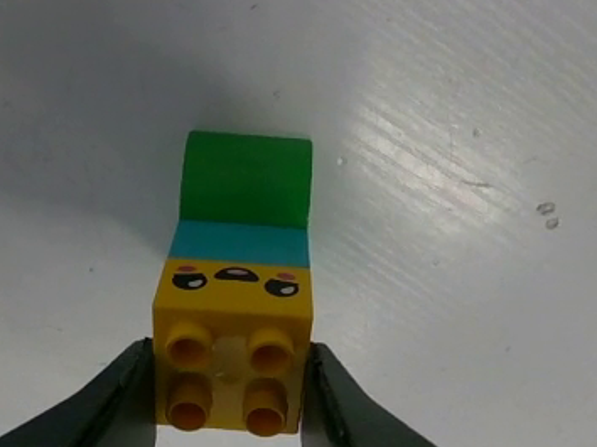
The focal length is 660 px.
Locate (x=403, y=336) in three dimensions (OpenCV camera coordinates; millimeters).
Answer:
(32, 34, 200)

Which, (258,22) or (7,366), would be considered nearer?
(258,22)

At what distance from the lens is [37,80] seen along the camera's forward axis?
16.3 cm

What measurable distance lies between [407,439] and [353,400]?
1.7cm

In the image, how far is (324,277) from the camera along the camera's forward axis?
190mm

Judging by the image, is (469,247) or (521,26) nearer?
(521,26)

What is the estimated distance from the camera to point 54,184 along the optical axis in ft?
0.575

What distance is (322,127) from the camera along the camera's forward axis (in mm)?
171

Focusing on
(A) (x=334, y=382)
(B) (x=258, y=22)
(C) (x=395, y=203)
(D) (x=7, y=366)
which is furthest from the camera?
(D) (x=7, y=366)

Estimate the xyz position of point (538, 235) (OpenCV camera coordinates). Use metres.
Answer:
(0.066, 0.004, 0.186)

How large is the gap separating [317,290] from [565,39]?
0.090 meters

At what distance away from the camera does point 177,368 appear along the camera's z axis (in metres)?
0.130

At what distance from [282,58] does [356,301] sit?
7.3cm

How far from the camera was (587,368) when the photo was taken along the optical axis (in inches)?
8.16

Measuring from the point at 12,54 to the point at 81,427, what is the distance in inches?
4.19

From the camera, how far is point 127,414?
105mm

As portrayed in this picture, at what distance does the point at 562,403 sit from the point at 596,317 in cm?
3.4

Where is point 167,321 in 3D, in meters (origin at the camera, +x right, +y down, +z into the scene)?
(-0.026, 0.019, 0.127)

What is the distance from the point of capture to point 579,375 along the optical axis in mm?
209

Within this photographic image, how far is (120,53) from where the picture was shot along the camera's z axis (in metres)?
0.161

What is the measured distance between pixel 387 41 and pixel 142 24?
2.29 inches

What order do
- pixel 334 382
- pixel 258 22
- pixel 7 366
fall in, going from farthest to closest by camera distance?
1. pixel 7 366
2. pixel 258 22
3. pixel 334 382

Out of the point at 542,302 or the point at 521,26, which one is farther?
the point at 542,302
